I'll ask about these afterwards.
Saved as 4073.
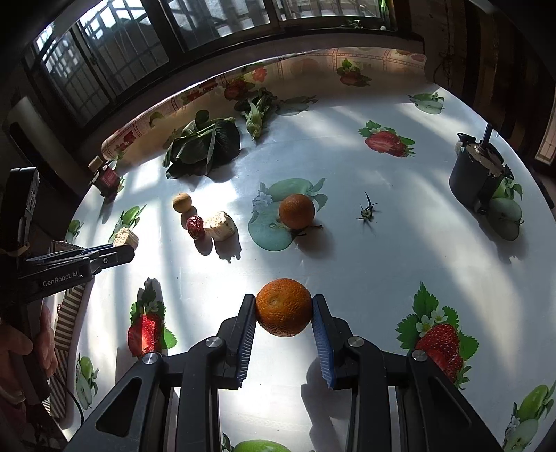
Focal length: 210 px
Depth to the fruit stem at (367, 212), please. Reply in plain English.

Looking through the camera, the fruit stem at (367, 212) is about 18.7 centimetres away.

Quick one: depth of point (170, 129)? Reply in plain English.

The camera's distance to point (170, 129) comes out to 42.4 centimetres.

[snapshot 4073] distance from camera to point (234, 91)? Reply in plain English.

The camera's distance to point (234, 91) comes out to 39.0 centimetres.

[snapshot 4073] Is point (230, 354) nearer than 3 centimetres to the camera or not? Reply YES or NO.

NO

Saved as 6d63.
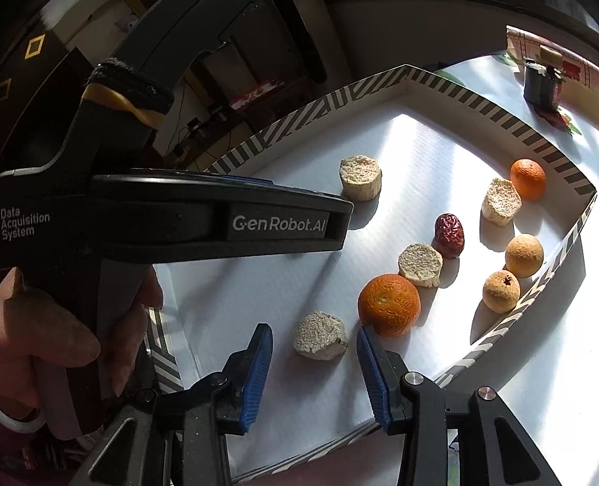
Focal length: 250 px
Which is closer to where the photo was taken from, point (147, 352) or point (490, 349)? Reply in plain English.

Measured from the camera, the closer of point (147, 352) and point (490, 349) is point (490, 349).

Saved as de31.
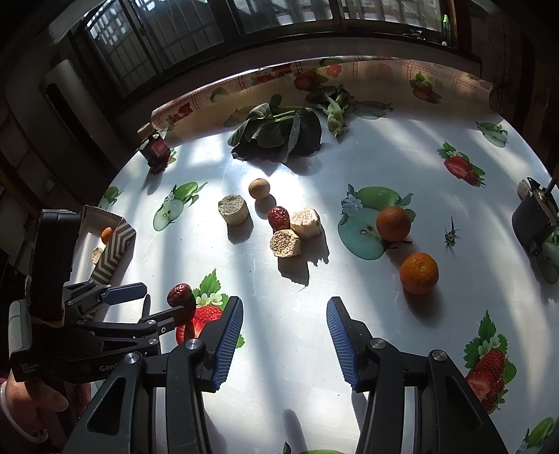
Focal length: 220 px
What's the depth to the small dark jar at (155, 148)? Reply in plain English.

Looking through the camera, the small dark jar at (155, 148) is about 35.9 centimetres away.

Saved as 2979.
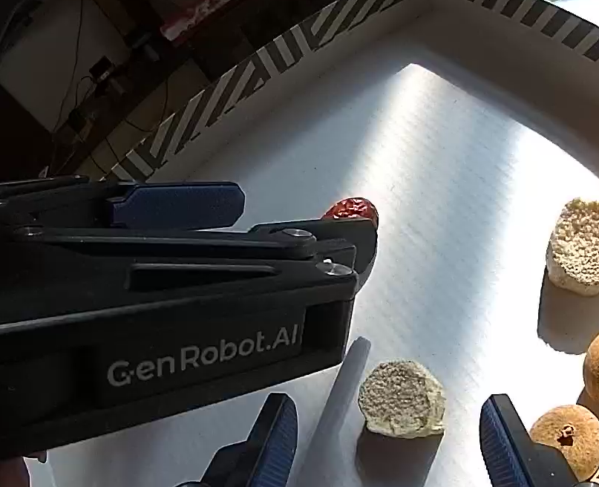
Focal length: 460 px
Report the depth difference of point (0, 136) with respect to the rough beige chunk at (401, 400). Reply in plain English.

From the viewpoint, point (0, 136) is farther than the rough beige chunk at (401, 400) by approximately 139.2 centimetres.

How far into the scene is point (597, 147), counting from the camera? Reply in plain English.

The image puts point (597, 147) at a depth of 15.4 centimetres.

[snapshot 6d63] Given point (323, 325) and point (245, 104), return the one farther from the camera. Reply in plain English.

Of point (323, 325) and point (245, 104), the more distant from the viewpoint is point (245, 104).

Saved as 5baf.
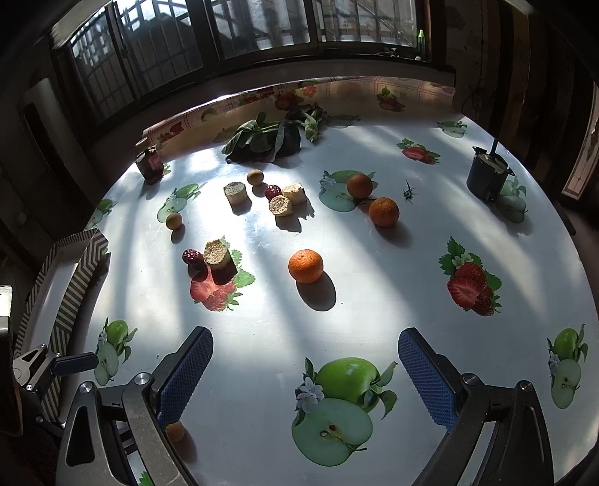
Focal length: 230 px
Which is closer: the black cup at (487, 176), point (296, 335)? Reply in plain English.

Between the black cup at (487, 176) and point (296, 335), the one more in the foreground is point (296, 335).

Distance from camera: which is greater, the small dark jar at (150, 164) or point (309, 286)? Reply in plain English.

Of the small dark jar at (150, 164) and point (309, 286), the one sitting further away is the small dark jar at (150, 164).

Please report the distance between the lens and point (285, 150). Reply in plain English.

The depth at point (285, 150) is 34.8 centimetres.

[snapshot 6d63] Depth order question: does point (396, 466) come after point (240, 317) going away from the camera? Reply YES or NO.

NO

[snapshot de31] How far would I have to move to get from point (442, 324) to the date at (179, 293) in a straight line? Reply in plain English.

The vector from point (442, 324) to the date at (179, 293) has a length of 23.7 centimetres.

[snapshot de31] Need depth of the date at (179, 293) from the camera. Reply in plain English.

As far as I can tell, the date at (179, 293) is 18.8 centimetres from the camera.

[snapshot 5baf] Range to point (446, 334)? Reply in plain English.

Point (446, 334) sits 16.6 centimetres from the camera.

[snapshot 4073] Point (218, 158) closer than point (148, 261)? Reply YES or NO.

NO

